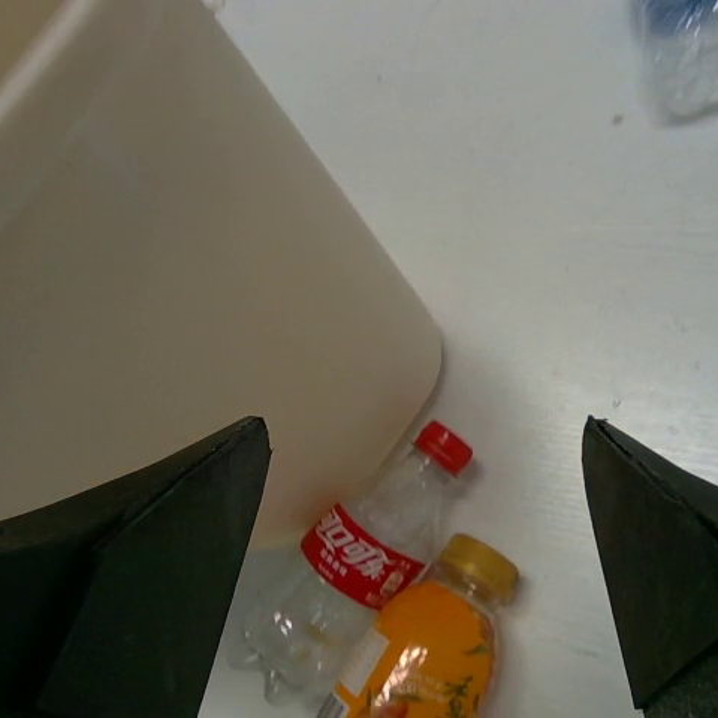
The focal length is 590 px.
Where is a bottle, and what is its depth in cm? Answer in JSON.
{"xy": [424, 661], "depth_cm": 25.4}
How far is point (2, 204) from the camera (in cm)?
13.2
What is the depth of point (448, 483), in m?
0.339
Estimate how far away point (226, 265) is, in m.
0.193
